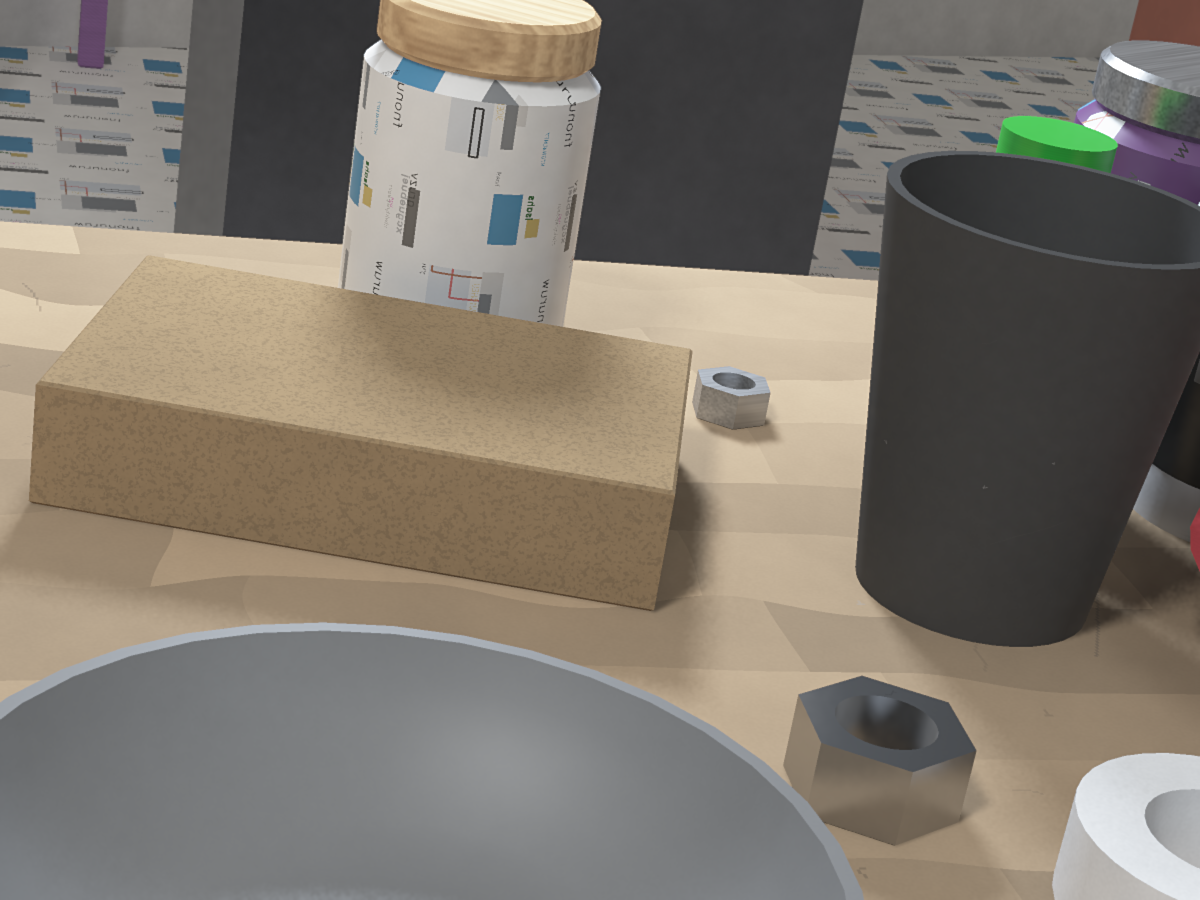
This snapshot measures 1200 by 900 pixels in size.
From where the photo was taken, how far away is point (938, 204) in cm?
54.7

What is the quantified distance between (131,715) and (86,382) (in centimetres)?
13.5

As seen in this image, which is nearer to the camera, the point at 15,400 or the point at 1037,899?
the point at 1037,899

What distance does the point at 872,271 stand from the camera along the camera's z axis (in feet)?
9.697

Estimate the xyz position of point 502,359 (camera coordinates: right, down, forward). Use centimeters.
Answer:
(-2.4, -2.2, 56.5)

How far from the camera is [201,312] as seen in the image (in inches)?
22.17

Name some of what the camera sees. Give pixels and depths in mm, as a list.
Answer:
- box [369, 430]: 512 mm
- cup [1017, 386]: 498 mm

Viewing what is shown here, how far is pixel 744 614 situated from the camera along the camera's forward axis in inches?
20.69

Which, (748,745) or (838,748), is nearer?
(838,748)

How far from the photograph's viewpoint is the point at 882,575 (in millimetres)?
538

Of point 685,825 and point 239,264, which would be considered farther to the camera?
point 239,264

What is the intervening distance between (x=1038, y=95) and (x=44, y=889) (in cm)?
384.3

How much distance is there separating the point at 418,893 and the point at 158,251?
0.337 meters

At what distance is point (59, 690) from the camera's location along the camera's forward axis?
38.7 centimetres

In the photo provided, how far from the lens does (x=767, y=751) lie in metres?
0.470

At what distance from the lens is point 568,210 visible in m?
0.610

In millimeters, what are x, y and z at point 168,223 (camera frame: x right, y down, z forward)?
(-512, -269, 2706)

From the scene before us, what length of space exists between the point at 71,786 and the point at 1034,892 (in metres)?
0.182
